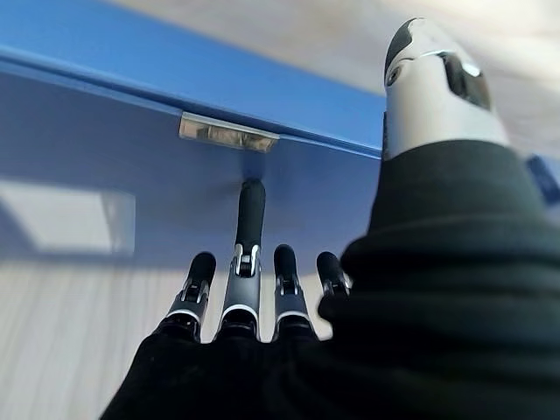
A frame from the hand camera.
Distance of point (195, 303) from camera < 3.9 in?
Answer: No.
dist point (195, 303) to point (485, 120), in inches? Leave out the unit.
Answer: 5.3
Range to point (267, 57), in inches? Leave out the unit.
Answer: 4.4
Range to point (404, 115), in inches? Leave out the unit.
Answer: 2.8
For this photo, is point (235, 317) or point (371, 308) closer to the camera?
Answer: point (371, 308)
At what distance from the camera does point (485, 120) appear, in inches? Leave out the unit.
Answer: 2.6
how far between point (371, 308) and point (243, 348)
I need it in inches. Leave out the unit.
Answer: 1.8
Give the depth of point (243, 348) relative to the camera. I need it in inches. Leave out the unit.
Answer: 3.1
